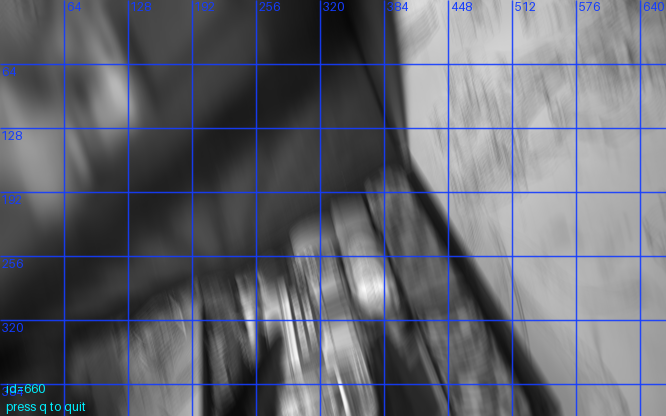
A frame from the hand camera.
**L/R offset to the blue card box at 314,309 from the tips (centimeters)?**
1.2 cm to the left.

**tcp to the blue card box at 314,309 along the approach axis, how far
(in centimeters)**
7.9 cm in the pointing direction.

